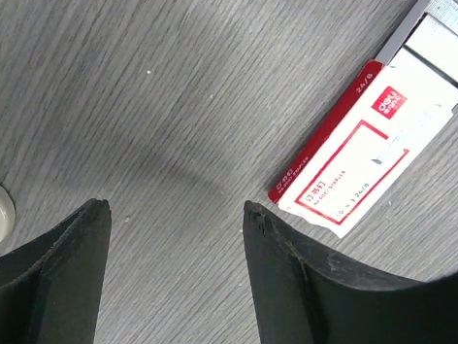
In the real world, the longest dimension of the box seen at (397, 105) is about 3.0 inches.
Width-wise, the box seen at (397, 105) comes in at 1.5 inches.
